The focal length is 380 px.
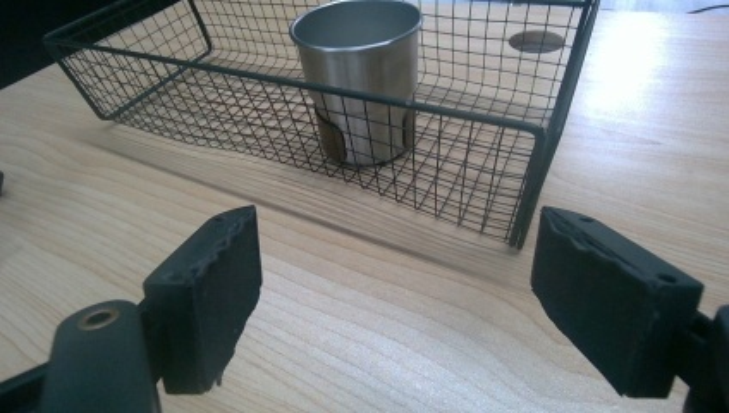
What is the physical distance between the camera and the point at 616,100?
27.8cm

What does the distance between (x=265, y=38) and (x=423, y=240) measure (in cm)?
35.1

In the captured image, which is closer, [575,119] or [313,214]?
[313,214]

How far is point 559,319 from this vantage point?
82 millimetres

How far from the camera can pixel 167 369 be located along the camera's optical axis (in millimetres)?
67

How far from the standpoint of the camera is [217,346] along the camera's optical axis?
2.82 inches

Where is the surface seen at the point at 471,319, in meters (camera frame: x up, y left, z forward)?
(-0.053, -0.051, 0.176)

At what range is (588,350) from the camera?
0.243 feet

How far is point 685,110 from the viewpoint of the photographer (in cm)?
26.0

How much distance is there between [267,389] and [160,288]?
0.123 m

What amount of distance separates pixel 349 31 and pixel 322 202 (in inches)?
4.69

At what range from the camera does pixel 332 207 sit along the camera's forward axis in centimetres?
23.7

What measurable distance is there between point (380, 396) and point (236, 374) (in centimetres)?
6.8

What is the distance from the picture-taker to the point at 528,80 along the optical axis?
12.27 inches

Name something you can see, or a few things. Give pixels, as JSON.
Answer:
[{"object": "mesh", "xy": [537, 42]}, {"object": "black rectangular wire-mesh basket", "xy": [447, 117]}]

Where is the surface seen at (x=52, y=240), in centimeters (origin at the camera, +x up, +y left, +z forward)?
(-2.3, 21.1, 25.1)

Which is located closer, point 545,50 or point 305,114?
point 305,114

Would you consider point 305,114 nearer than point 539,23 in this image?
Yes
